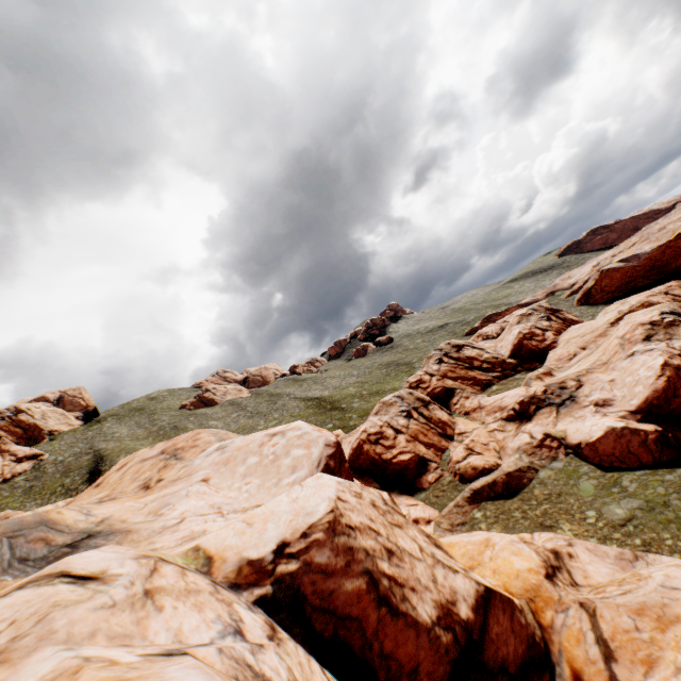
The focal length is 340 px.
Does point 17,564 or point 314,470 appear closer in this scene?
point 17,564

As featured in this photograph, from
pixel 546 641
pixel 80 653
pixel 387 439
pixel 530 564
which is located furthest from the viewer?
pixel 387 439

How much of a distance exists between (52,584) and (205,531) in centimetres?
605

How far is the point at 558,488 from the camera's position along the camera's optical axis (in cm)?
2600

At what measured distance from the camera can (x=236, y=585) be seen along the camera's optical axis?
28.4 feet

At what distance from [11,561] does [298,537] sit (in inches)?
369

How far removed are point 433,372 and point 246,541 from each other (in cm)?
4521

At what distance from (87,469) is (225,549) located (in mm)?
67406

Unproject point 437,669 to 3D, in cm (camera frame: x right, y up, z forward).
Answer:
(252, -851, 880)

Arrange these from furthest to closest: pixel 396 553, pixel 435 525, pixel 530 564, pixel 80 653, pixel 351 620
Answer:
pixel 435 525, pixel 530 564, pixel 396 553, pixel 351 620, pixel 80 653

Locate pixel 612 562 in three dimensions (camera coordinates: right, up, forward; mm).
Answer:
(12875, -10506, 16125)

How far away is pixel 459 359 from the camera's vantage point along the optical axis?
51.9 metres

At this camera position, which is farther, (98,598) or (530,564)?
(530,564)

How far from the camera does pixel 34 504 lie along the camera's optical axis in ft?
186

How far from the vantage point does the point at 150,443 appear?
2677 inches

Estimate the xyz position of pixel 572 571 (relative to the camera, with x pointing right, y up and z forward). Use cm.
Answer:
(1049, -1044, 1537)

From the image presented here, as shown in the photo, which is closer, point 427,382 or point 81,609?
point 81,609

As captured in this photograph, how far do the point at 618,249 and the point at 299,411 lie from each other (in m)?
70.8

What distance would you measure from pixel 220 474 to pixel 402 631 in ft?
39.1

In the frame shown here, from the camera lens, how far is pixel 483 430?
3738 cm

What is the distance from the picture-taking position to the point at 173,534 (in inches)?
485

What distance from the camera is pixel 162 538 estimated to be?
1215 centimetres

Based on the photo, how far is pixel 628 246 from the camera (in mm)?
64875
